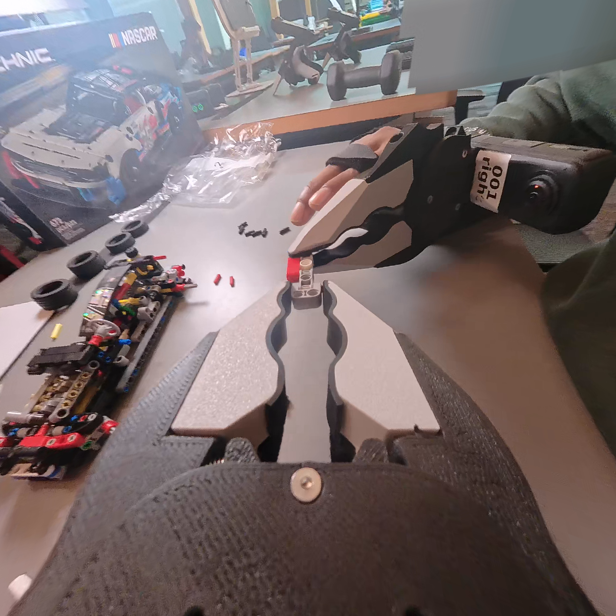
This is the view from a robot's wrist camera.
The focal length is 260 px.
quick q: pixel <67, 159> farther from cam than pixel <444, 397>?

Yes.

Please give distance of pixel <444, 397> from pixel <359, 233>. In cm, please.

About 16.0 centimetres.

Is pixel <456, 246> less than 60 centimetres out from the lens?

Yes.

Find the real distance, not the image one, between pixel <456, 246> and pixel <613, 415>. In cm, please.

About 19.5 centimetres.

